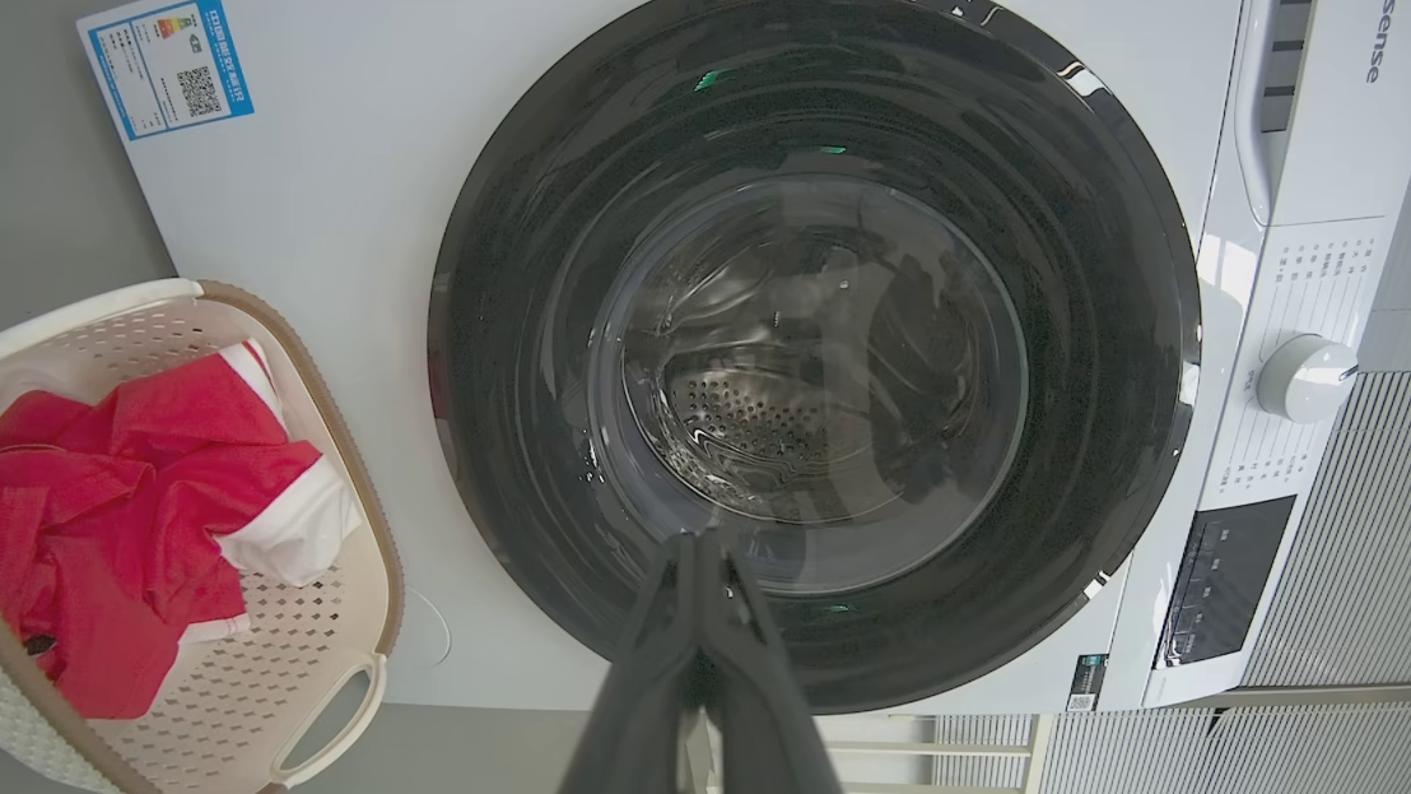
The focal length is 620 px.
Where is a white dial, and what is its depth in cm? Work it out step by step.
Pixel: (1303, 379)
Edges: (1284, 416), (1324, 337)
Span in pixels = √((1324 - 1284)² + (416 - 337)²) = 89 px
True span ≈ 4.9 cm
Depth = focal length · true span / span in pixels = 620 · 4.9 / 89 = 34.1 cm
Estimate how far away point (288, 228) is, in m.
0.38
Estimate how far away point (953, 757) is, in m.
1.34
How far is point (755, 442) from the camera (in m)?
0.44
